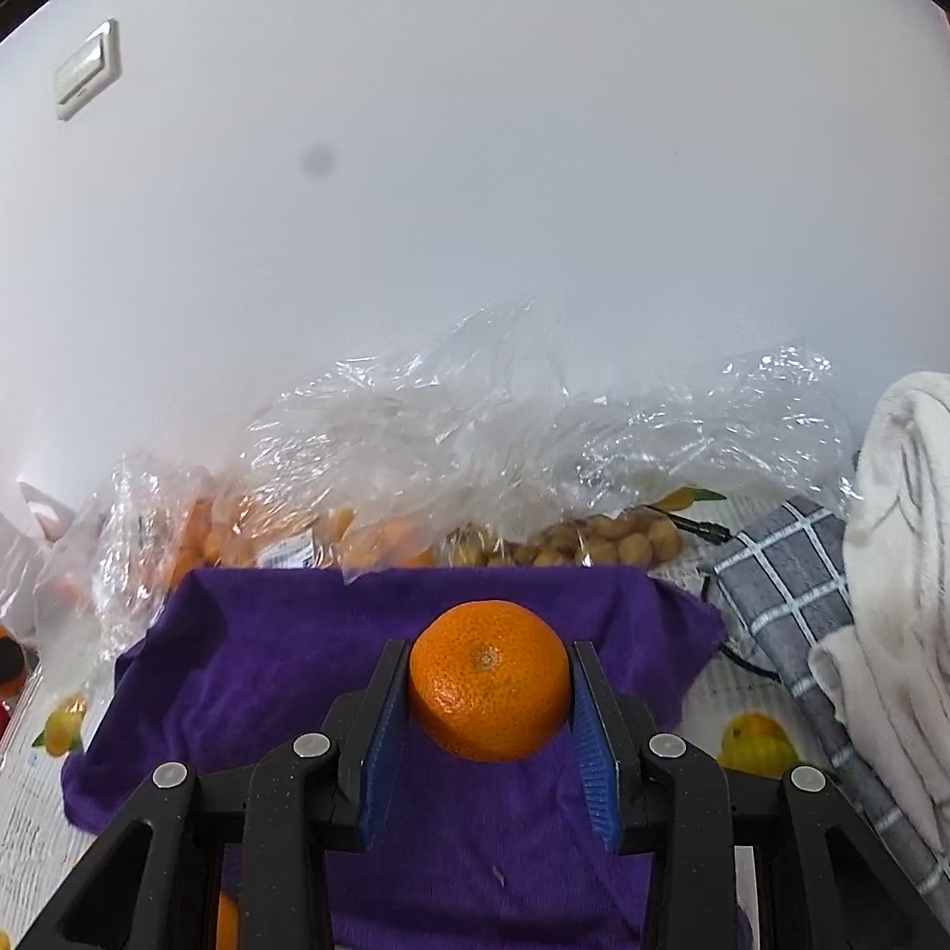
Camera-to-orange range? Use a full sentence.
From the viewpoint of this photo, the orange is 98 millimeters away.
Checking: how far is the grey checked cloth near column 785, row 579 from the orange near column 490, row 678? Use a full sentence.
In the real scene, the grey checked cloth and the orange are separated by 210 millimeters, point to point.
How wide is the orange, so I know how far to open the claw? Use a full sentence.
For the orange, the width is 36 millimeters.
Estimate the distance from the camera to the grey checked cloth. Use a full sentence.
The camera sees the grey checked cloth at a depth of 230 millimeters.
